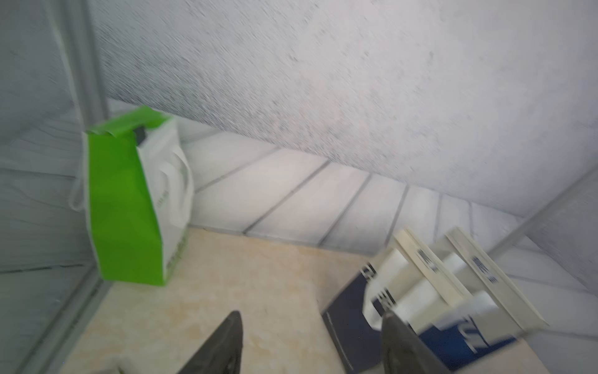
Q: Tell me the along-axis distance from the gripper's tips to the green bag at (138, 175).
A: Still 18.8cm.
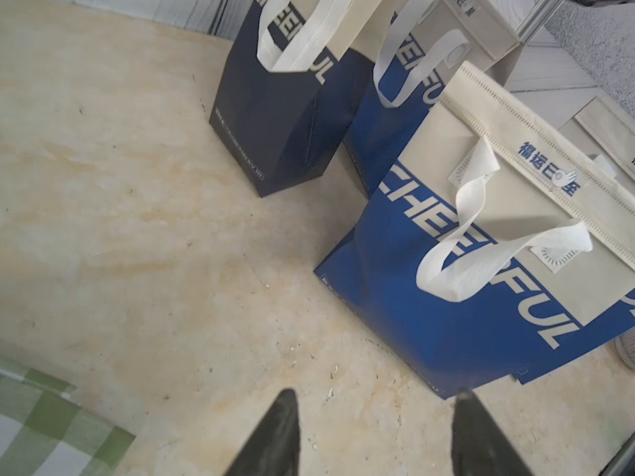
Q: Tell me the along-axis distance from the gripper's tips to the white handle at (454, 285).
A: Still 14.4cm.
